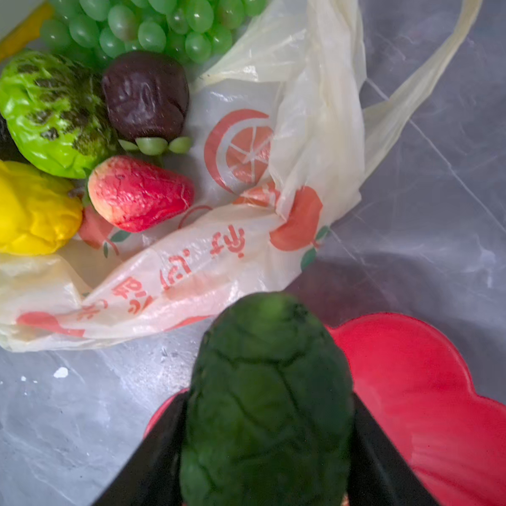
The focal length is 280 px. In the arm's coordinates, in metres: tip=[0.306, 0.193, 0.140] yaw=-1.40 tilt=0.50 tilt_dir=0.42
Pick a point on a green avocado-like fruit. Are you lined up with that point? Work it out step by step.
Green avocado-like fruit: pixel (270, 403)
Spot straight below the gripper: (257, 406)
Error right in the image ~ 0.007 m
Error up in the image ~ 0.014 m
Image right, in the arm's axes = (cos(yaw), sin(yaw)) = (cos(-1.40), sin(-1.40)) = (0.170, -0.985)
Image up, in the arm's axes = (-sin(yaw), cos(yaw)) = (0.985, 0.170)
Move = error right * image right + error up * image up = 0.007 * (0.170, -0.985) + 0.014 * (0.985, 0.170) = (0.015, -0.005) m
Target = tip + move = (0.306, 0.193) + (0.015, -0.005) = (0.321, 0.188) m
Distance to move = sqrt(0.015**2 + (-0.005)**2) = 0.016 m
Lined up (within 0.02 m)? 0.016 < 0.02, so yes
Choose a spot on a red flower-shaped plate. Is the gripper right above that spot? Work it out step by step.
Red flower-shaped plate: pixel (476, 454)
Spot straight below the gripper: (257, 406)
Error right in the image ~ 0.124 m
Error up in the image ~ -0.073 m
Image right, in the arm's axes = (cos(yaw), sin(yaw)) = (cos(-1.40), sin(-1.40)) = (0.170, -0.985)
Image up, in the arm's axes = (-sin(yaw), cos(yaw)) = (0.985, 0.170)
Move = error right * image right + error up * image up = 0.124 * (0.170, -0.985) + (-0.073) * (0.985, 0.170) = (-0.051, -0.135) m
Target = tip + move = (0.306, 0.193) + (-0.051, -0.135) = (0.255, 0.058) m
Distance to move = sqrt((-0.051)**2 + (-0.135)**2) = 0.144 m
Lined up (within 0.02 m)? 0.144 >= 0.02, so no
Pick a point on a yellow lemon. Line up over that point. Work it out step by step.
Yellow lemon: pixel (12, 209)
Spot straight below the gripper: (257, 406)
Error right in the image ~ -0.164 m
Error up in the image ~ 0.073 m
Image right, in the arm's axes = (cos(yaw), sin(yaw)) = (cos(-1.40), sin(-1.40)) = (0.170, -0.985)
Image up, in the arm's axes = (-sin(yaw), cos(yaw)) = (0.985, 0.170)
Move = error right * image right + error up * image up = -0.164 * (0.170, -0.985) + 0.073 * (0.985, 0.170) = (0.044, 0.174) m
Target = tip + move = (0.306, 0.193) + (0.044, 0.174) = (0.350, 0.367) m
Distance to move = sqrt(0.044**2 + 0.174**2) = 0.179 m
Lined up already (within 0.02 m)? 0.179 >= 0.02, so no
